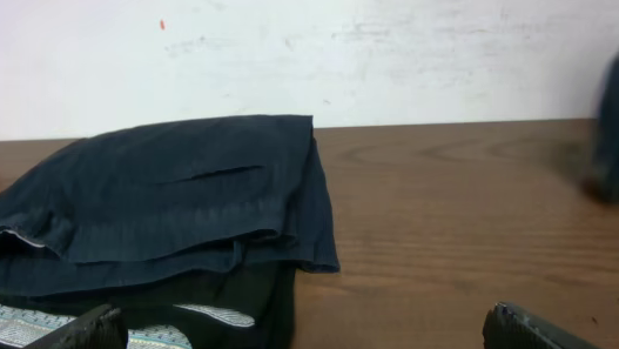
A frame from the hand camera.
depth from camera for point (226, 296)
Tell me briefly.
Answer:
Roughly 24.3 cm from the viewpoint.
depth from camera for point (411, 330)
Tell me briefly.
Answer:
Roughly 27.8 cm from the viewpoint.
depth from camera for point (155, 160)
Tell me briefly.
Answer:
Roughly 34.2 cm from the viewpoint.
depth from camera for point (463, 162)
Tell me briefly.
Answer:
Roughly 49.8 cm from the viewpoint.
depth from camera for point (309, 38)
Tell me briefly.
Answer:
Roughly 54.2 cm from the viewpoint.
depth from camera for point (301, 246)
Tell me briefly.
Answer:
Roughly 31.6 cm from the viewpoint.
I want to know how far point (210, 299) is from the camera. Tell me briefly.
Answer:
The depth is 24.0 cm.
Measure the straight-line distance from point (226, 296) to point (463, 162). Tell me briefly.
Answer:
approx 37.2 cm
